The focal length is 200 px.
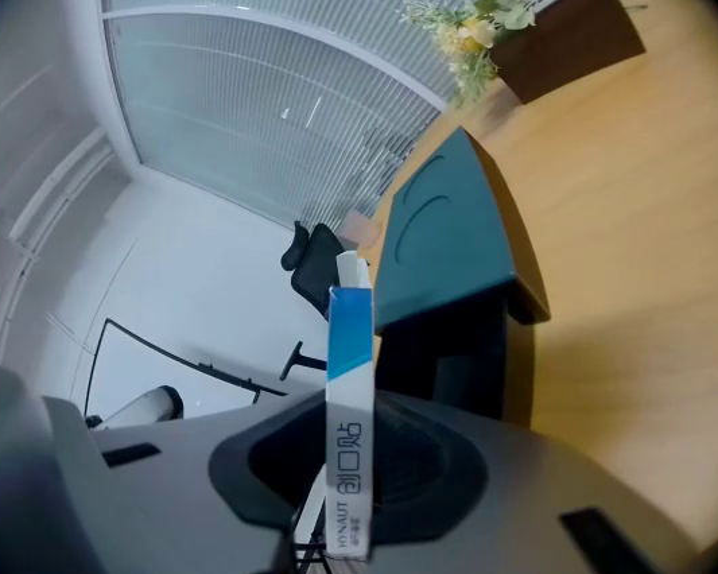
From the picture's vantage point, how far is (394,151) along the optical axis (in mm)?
712

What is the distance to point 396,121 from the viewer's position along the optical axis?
1.982 feet

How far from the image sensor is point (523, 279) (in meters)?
0.10

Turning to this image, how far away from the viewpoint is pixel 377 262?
1.487ft

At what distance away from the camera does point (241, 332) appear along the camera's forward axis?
1.17 m

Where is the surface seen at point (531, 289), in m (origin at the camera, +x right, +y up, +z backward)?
(0.101, -0.001, -0.100)

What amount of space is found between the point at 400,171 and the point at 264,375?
52.50 inches

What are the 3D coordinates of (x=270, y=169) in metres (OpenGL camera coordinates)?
(-0.453, 0.612, -0.912)

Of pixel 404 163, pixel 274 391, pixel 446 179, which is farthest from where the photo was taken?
pixel 274 391

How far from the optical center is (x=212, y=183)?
3.479 feet

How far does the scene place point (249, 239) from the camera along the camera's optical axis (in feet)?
4.12

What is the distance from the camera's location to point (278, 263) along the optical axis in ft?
4.30

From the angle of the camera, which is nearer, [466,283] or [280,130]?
[466,283]

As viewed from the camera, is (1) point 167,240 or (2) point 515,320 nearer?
(2) point 515,320

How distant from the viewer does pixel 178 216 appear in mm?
1091

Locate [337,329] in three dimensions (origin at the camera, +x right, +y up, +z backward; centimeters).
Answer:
(-1.1, -2.1, -10.1)

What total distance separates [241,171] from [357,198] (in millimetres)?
677

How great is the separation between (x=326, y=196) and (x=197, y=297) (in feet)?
3.36

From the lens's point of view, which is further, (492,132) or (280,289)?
(280,289)

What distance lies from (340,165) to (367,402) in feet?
3.13

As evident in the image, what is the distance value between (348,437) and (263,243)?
1.41 meters

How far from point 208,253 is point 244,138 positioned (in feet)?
2.54

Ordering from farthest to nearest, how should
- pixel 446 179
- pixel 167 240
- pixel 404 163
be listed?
pixel 167 240 > pixel 404 163 > pixel 446 179
